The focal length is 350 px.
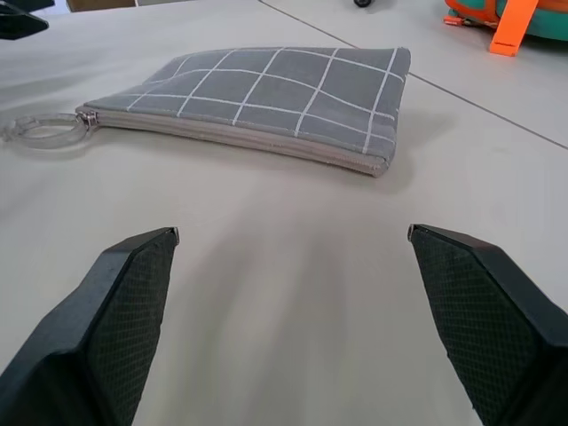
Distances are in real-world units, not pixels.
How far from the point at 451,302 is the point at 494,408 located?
0.073 feet

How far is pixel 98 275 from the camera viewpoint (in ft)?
0.223

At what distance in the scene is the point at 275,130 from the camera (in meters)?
0.202

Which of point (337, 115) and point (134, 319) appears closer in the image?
point (134, 319)

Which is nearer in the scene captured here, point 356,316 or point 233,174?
point 356,316

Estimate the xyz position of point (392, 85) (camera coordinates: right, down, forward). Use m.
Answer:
(0.074, -0.085, 0.230)

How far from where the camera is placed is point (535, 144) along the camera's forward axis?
0.232 metres

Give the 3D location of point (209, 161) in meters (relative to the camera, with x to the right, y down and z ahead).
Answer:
(-0.043, -0.032, 0.211)

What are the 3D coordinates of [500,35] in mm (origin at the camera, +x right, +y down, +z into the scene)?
(220, -178, 343)

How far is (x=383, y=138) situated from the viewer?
20.2 centimetres

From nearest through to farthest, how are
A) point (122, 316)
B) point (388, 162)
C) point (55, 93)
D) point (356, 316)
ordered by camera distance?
point (122, 316) → point (356, 316) → point (388, 162) → point (55, 93)

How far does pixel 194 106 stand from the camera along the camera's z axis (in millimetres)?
220

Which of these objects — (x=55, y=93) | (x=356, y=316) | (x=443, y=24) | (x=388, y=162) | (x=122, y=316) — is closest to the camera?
(x=122, y=316)

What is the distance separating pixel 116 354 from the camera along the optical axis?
6.3cm

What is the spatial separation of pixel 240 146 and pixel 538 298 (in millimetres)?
181

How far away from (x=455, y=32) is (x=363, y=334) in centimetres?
41.5

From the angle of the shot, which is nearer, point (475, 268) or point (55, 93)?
point (475, 268)

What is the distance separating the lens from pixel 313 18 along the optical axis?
1.506ft

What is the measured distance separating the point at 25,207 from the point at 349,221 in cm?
16.9

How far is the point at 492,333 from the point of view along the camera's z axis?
66mm

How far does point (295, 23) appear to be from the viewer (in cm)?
43.3

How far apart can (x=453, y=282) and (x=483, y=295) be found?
0.42 inches

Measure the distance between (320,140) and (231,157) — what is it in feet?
0.182
